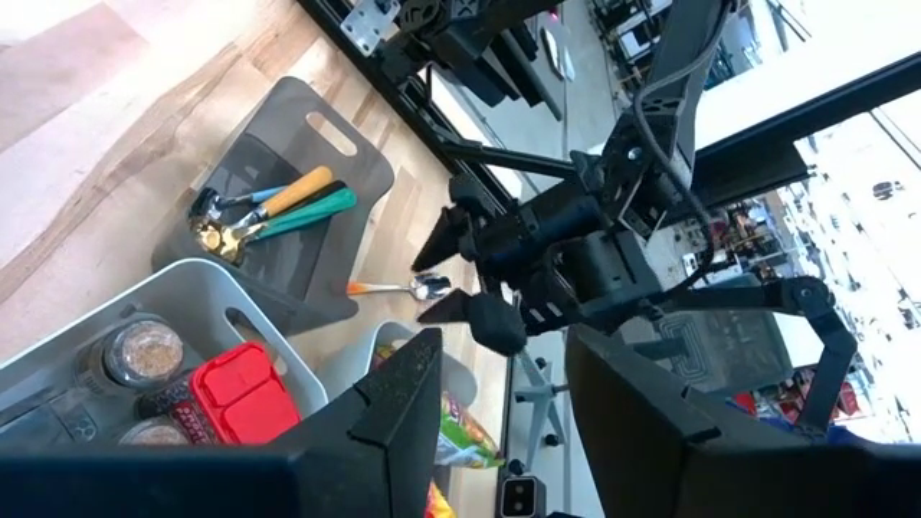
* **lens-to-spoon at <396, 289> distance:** 534 mm
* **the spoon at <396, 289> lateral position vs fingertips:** left 89 mm
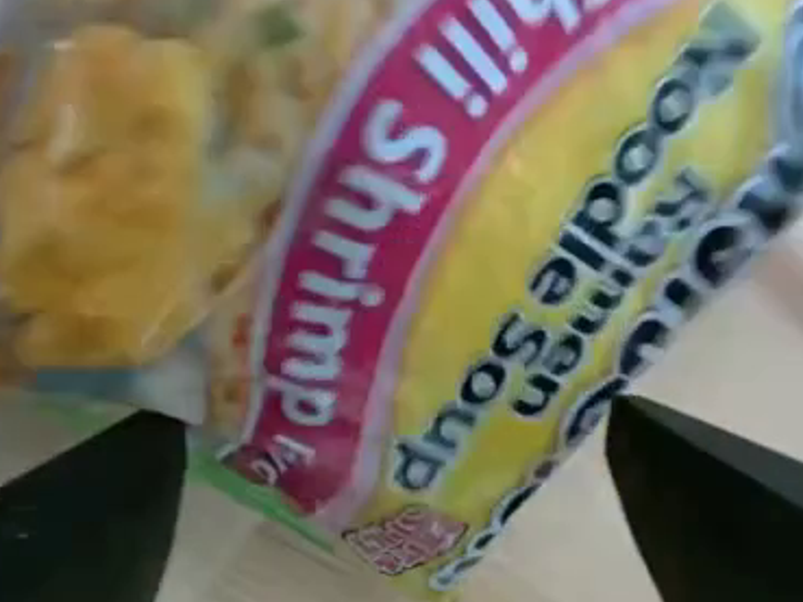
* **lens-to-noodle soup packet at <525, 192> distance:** 74 mm
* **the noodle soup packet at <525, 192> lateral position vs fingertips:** right 8 mm
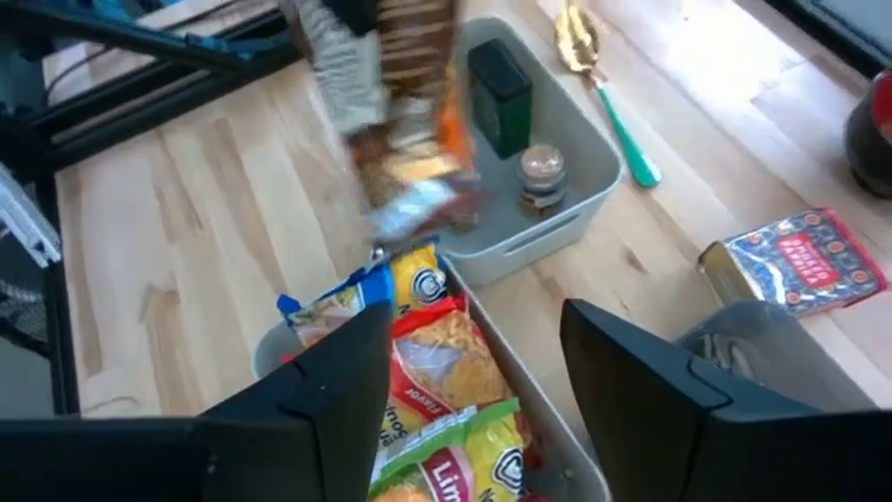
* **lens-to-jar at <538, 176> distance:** 327 mm
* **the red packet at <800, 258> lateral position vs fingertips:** right 227 mm
